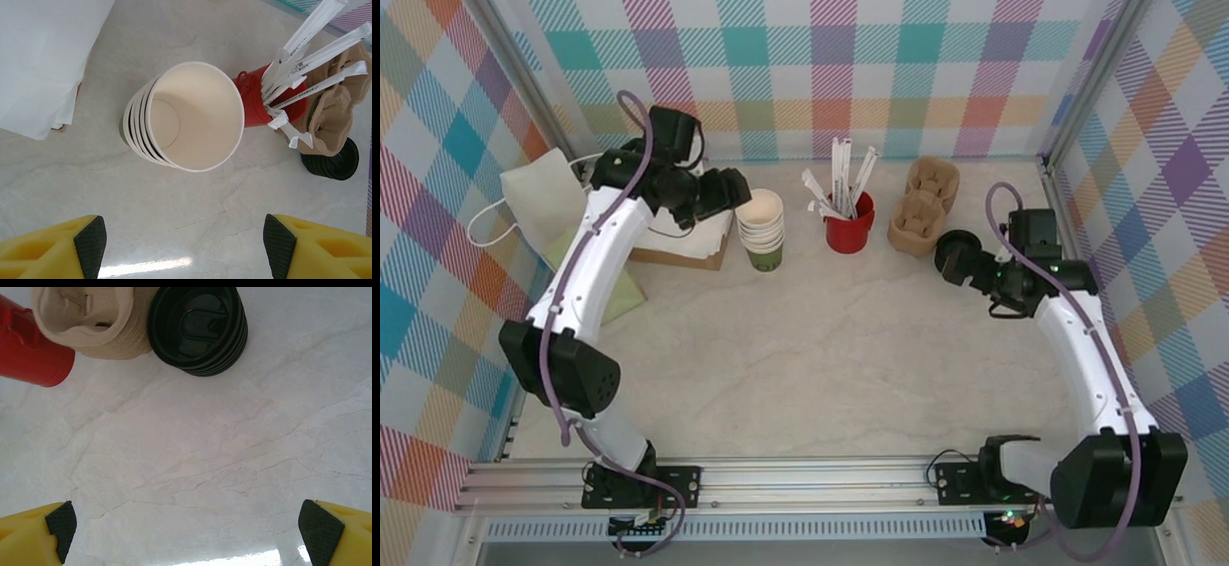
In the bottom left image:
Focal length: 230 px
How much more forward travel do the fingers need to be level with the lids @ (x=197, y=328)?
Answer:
Roughly 16.8 cm.
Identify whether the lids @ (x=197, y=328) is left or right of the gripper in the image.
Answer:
For the lids @ (x=197, y=328), it's right.
